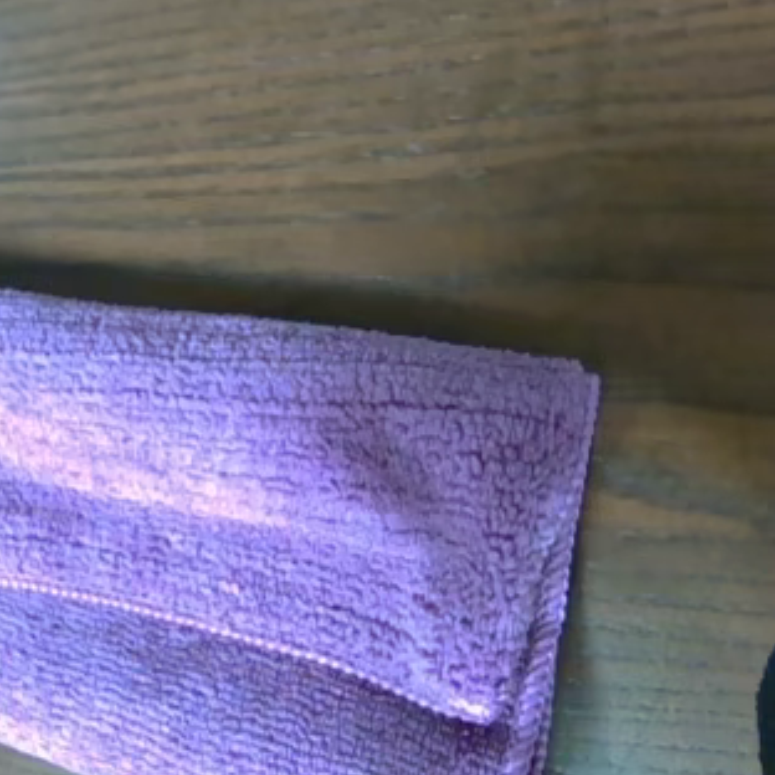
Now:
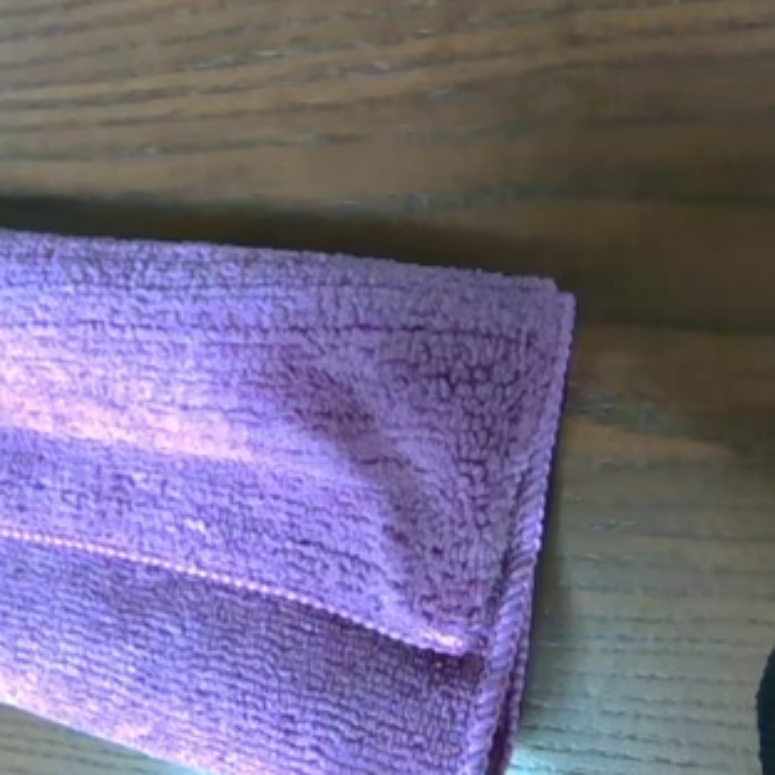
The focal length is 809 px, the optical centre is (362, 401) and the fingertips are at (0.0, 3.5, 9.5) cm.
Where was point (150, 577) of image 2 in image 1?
[183, 637]
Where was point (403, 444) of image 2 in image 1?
[435, 517]
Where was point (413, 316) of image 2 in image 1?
[446, 395]
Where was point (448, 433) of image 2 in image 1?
[479, 508]
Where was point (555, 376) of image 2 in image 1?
[581, 455]
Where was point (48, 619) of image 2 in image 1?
[83, 676]
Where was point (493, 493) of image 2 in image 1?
[521, 567]
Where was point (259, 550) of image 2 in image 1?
[291, 614]
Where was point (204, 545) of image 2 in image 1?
[238, 607]
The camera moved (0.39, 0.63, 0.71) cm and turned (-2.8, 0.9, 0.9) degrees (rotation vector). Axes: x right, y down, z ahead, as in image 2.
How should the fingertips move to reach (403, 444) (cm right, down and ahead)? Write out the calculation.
In image 1: (435, 517)
Lens distortion: small
Without the rotation = (435, 517) rotated by (2.8, -0.9, -0.9) degrees = (423, 476)
Disparity in y = 476 − 444 = 32 px
Pixels from centre = 476 − 401 = 75 px
Depth = (focal length × move down − pixels from centre × move ahead) / disparity = (809 × 0.63 − 75 × 0.71) / 32 = (509.67 − 53.25) / 32 = 456.42 / 32 = 14.3 cm
Right of the camera = (x − centre x) × depth / focal length = (403 − 362) × 14.3 / 809 = 0.7 cm
Down from the camera = (y − centre y) × depth / focal length = (444 − 401) × 14.3 / 809 = 0.8 cm
From the fingertips = (right, down, depth) − fingertips = (0.7, 0.8, 14.3) − (0.0, 3.5, 9.5) = (0.7, -2.7, 4.8) cm
Between the fingers? no
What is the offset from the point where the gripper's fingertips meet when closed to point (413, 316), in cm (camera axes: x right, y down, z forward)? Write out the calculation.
In image 1: (446, 395)
Lens distortion: small
Without the rotation = (446, 395) rotated by (2.8, -0.9, -0.9) degrees = (433, 354)
Disparity in y = 354 − 316 = 38 px
Pixels from centre = 354 − 401 = -47 px
Depth = (focal length × move down − pixels from centre × move ahead) / disparity = (809 × 0.63 − (-47) × 0.71) / 38 = (509.67 − (-33.37)) / 38 = 543.04 / 38 = 14.3 cm
Right of the camera = (x − centre x) × depth / focal length = (413 − 362) × 14.3 / 809 = 0.9 cm
Down from the camera = (y − centre y) × depth / focal length = (316 − 401) × 14.3 / 809 = -1.5 cm
From the fingertips = (right, down, depth) − fingertips = (0.9, -1.5, 14.3) − (0.0, 3.5, 9.5) = (0.9, -5.0, 4.8) cm
Between the fingers? no
